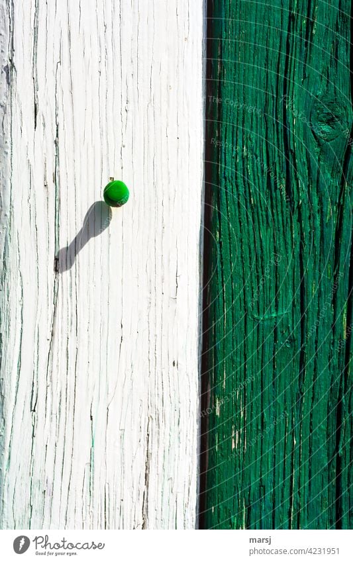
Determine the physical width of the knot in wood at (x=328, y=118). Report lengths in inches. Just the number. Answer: 0.5
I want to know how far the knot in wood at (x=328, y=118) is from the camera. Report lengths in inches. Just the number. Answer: 11.9
